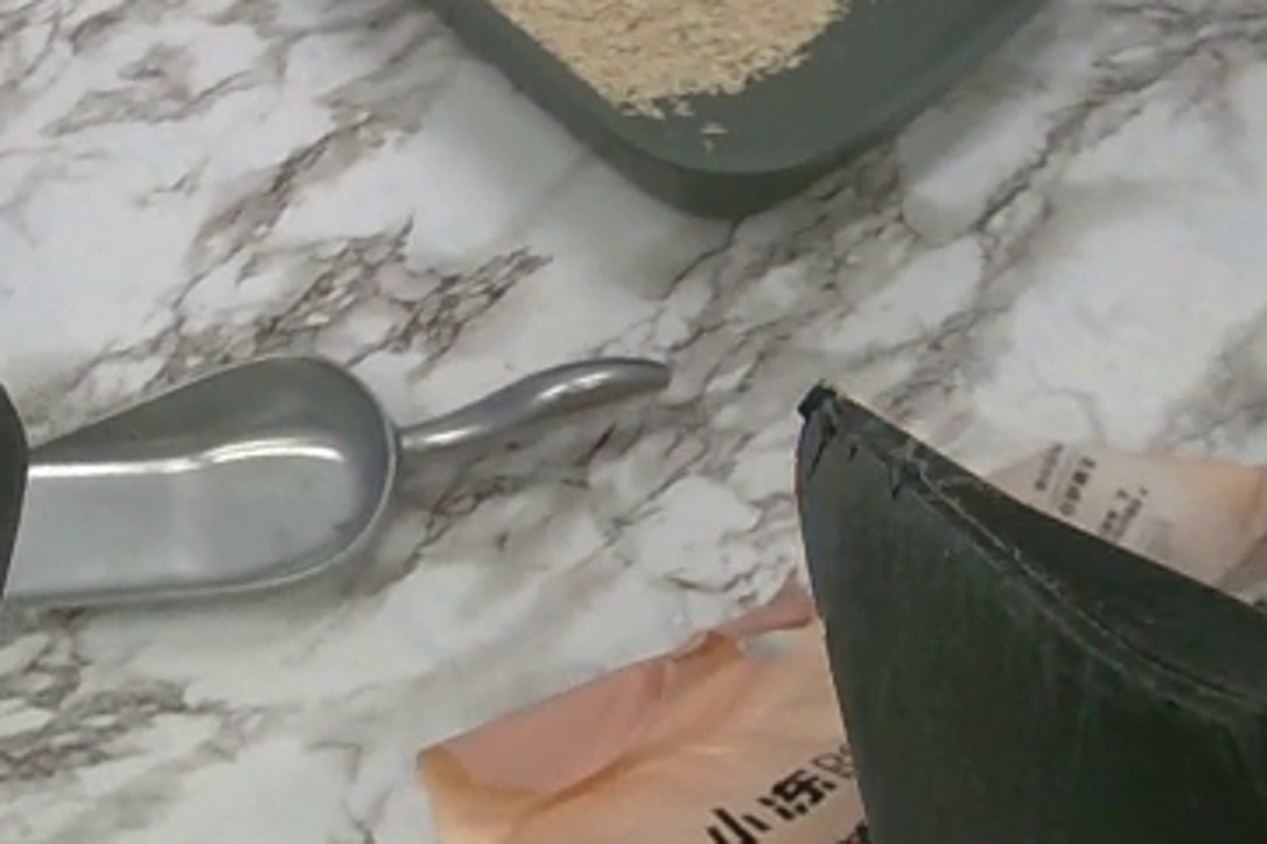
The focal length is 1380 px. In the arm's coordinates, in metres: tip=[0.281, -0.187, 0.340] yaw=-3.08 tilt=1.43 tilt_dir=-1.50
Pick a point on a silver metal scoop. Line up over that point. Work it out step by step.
Silver metal scoop: at (239, 481)
Where the gripper would land: (491, 786)
Gap right in the image ≈ -0.096 m
Gap up in the image ≈ 0.128 m
Image right, in the arm's axes = (cos(yaw), sin(yaw)) = (cos(-3.08), sin(-3.08)) = (-0.998, -0.062)
Image up, in the arm's axes = (-sin(yaw), cos(yaw)) = (0.062, -0.998)
Move = gap right · image right + gap up · image up = -0.096 · (-0.998, -0.062) + 0.128 · (0.062, -0.998) = (0.104, -0.122) m
Goal = tip + move = (0.281, -0.187) + (0.104, -0.122) = (0.385, -0.309) m
Distance to move = √(0.104² + (-0.122)²) = 0.160 m
Lined up to begin with (within 0.02 m)? 0.160 ≥ 0.02, so no
